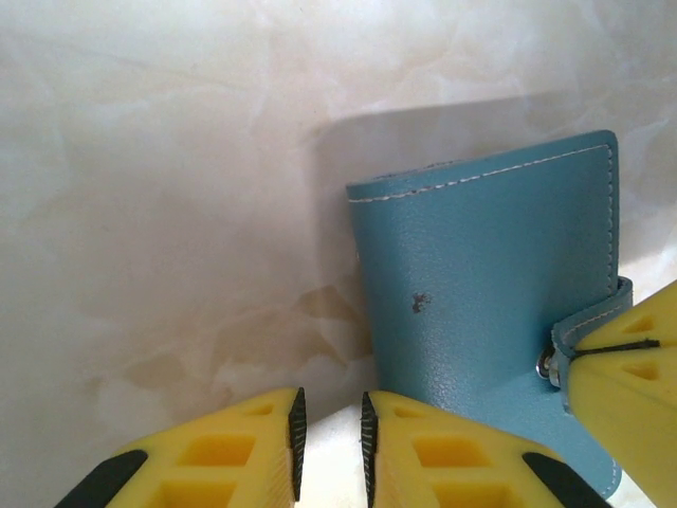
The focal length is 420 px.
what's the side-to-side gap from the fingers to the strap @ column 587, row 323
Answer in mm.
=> 59 mm to the right
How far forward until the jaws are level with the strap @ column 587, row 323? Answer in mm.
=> about 12 mm
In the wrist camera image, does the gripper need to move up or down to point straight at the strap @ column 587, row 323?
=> up
